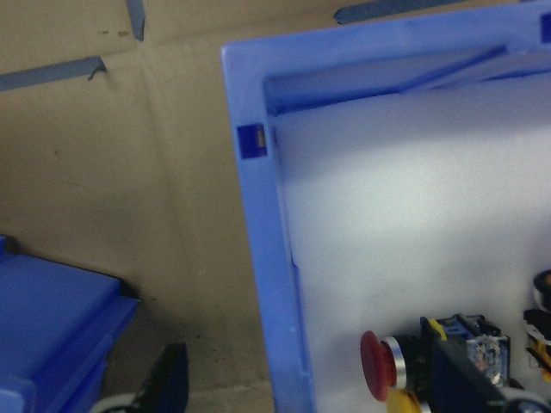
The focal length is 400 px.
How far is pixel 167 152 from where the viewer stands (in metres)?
0.255

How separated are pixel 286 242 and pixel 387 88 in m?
0.119

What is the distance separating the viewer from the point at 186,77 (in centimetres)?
24.7

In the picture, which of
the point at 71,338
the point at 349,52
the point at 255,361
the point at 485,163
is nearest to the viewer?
the point at 349,52

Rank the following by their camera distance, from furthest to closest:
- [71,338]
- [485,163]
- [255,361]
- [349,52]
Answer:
1. [255,361]
2. [485,163]
3. [71,338]
4. [349,52]

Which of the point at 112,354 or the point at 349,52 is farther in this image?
the point at 112,354

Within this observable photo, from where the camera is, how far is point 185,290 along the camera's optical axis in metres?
0.271

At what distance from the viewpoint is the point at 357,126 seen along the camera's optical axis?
230mm

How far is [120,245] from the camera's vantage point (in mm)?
266

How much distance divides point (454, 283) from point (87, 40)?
0.888ft

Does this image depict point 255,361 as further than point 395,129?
Yes

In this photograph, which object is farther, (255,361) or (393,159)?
(255,361)

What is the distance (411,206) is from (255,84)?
0.151 m

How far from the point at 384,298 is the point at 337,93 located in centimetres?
13.1

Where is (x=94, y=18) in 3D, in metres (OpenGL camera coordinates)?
(-0.112, 0.114, -0.242)

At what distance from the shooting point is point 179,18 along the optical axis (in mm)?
241

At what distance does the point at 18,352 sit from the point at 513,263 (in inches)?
10.58

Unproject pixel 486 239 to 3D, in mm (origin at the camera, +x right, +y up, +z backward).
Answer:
(126, -20, -240)

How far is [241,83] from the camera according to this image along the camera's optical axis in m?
0.119

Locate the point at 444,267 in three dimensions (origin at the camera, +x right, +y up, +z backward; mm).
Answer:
(101, -38, -244)

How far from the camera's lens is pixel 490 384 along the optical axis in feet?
0.375

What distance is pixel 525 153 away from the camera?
9.12 inches

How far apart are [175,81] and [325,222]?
0.418 feet
